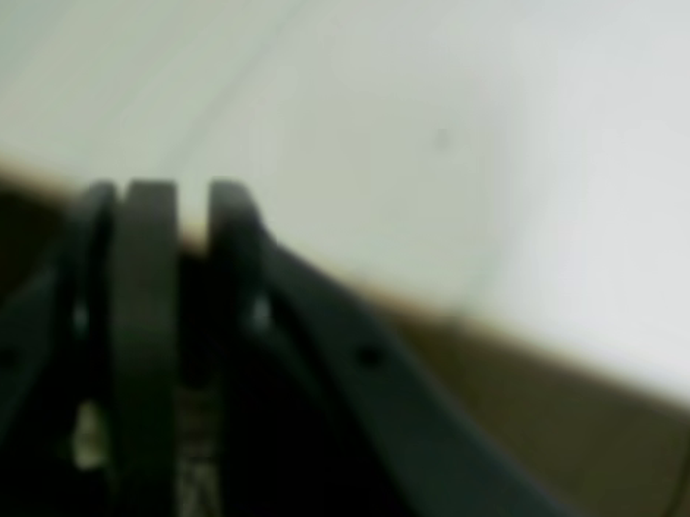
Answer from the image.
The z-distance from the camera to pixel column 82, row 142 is 20.3 cm.
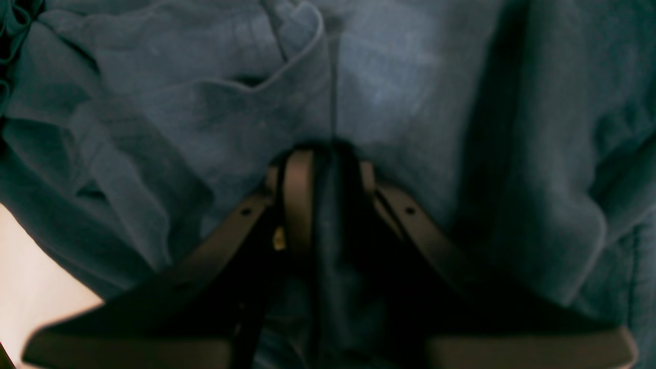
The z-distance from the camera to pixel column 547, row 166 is 9.7 cm.
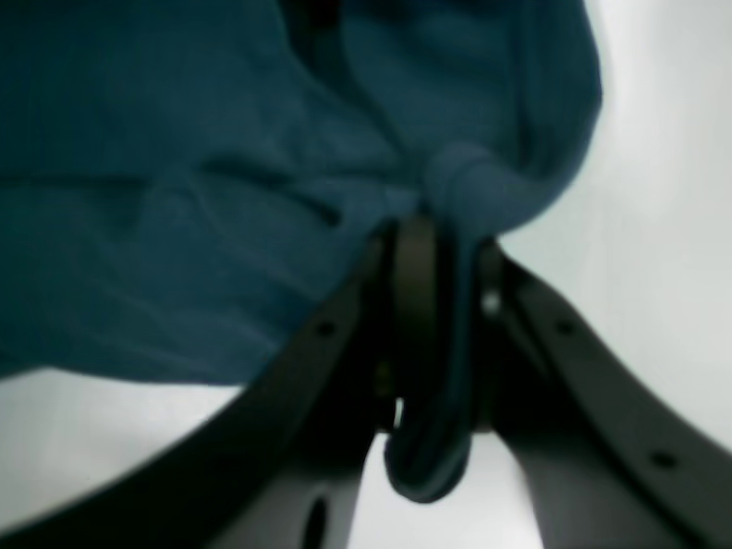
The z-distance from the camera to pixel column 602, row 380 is 6.6 cm.
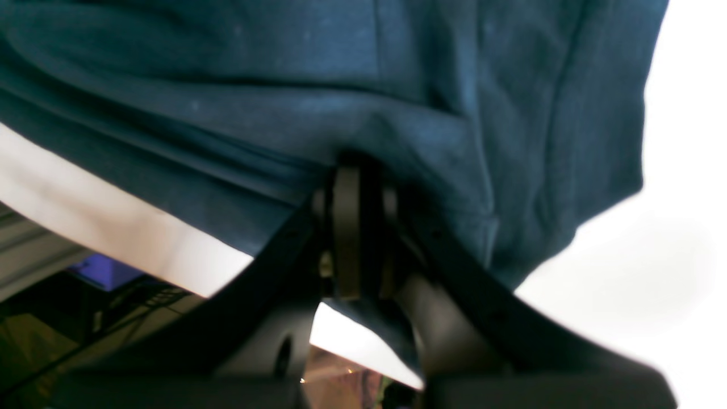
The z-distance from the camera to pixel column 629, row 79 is 9.4 cm.
